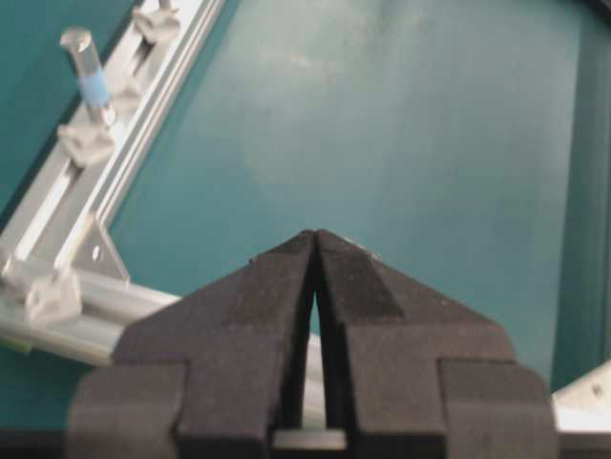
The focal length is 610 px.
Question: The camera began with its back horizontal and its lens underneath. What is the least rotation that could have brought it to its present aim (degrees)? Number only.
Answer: 29

